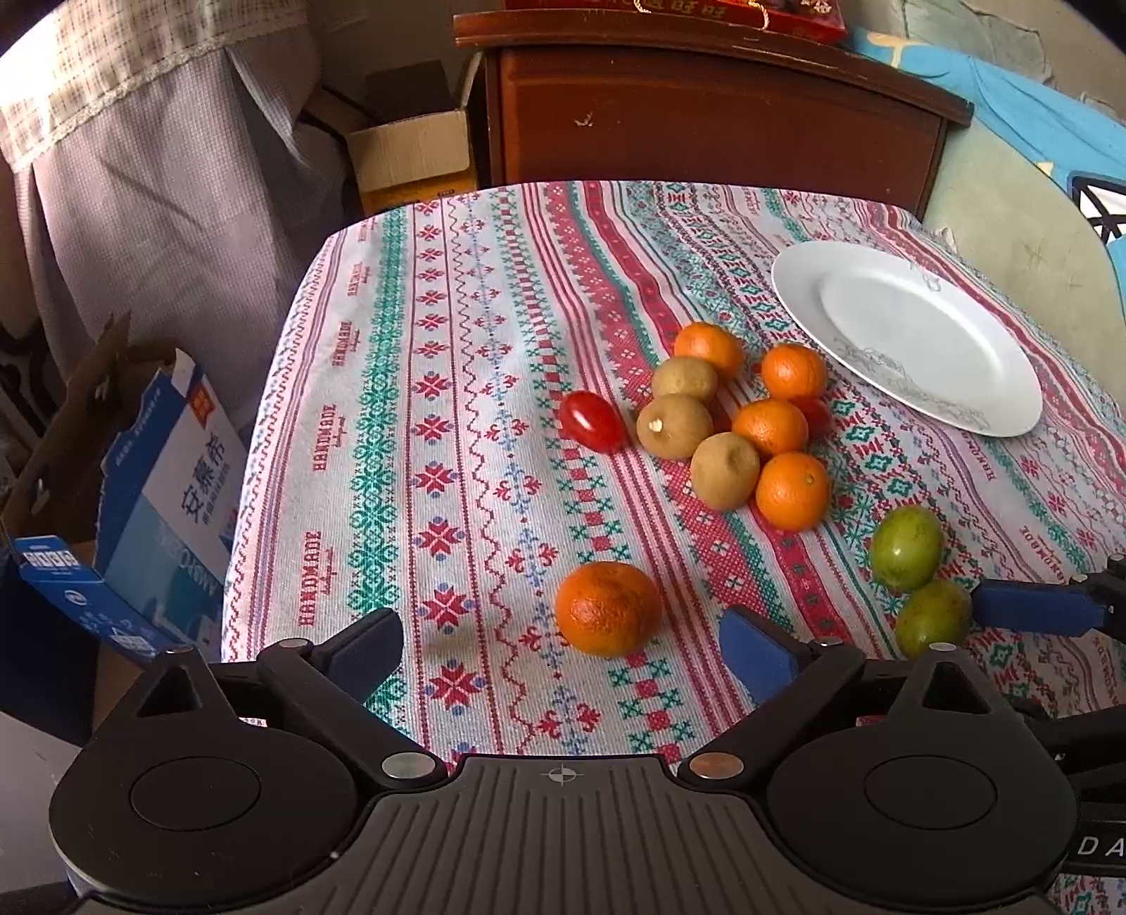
Operator: How far does the lone orange lie from the point of view of this shot, in cm? Round it. Number only.
Robot: 14
Operator: How wide should I open the fingers to get around the lone orange, in cm? Round it. Number only.
Robot: 3
